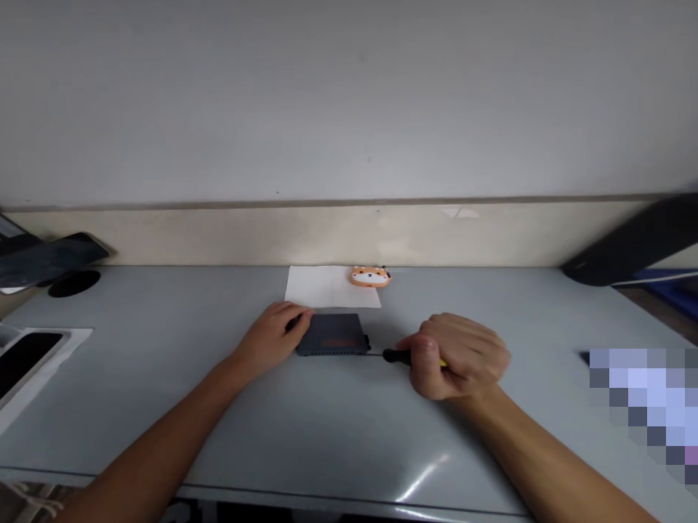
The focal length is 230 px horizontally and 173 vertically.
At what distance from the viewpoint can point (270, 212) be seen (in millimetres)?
367

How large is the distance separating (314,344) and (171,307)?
277mm

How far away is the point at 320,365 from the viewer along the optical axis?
0.32 meters

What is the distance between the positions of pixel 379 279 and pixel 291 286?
16.1 centimetres

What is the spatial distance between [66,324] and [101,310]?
2.11 inches

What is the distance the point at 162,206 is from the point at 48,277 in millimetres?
267

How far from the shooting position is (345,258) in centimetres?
46.2

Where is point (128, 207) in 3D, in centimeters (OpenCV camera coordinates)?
(-38.5, -12.6, 32.4)

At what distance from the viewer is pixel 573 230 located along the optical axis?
18.41 inches

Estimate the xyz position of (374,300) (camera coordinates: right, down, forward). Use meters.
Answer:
(0.039, 0.091, 0.420)

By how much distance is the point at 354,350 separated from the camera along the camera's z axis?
328 mm

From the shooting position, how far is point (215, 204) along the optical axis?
0.34 m

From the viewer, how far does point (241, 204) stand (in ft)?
1.15

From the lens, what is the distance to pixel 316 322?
339mm

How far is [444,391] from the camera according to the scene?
0.21 m

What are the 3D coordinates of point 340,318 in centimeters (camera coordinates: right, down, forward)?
(-1.7, 11.5, 35.1)
